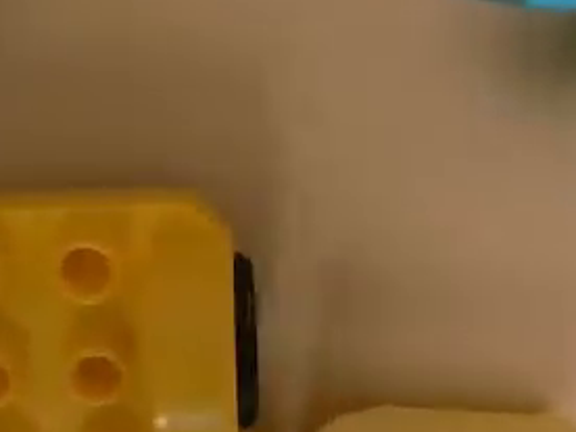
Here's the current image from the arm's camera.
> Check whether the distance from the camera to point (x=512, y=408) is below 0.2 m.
Yep
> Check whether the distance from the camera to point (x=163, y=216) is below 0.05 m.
Nope
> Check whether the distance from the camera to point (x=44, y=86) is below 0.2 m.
Yep
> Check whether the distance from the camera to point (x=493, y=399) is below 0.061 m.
Nope
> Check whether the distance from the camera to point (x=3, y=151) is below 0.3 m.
Yep
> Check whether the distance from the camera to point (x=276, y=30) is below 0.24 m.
Yep
